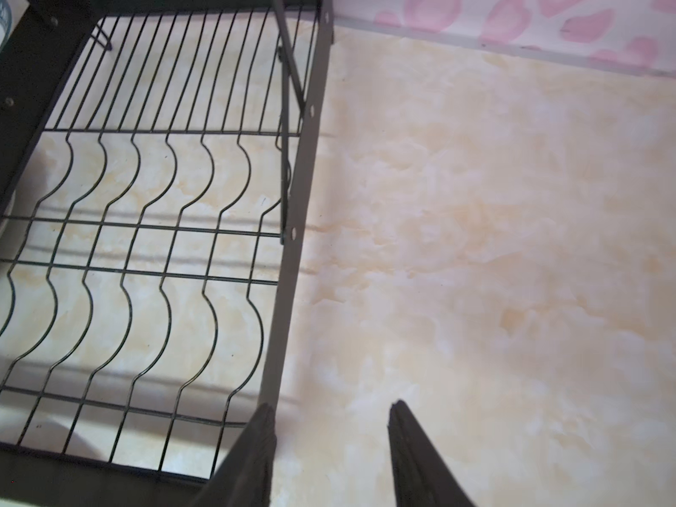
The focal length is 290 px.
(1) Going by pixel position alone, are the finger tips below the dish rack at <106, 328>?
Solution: Yes.
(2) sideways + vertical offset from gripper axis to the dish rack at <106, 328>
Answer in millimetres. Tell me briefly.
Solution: Move 182mm left and 68mm down.
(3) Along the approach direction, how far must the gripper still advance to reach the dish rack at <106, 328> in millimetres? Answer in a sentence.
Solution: The dish rack at <106, 328> lies ahead of the gripper tips, along the gripper axis, by 126mm.
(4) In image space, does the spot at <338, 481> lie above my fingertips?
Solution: No.
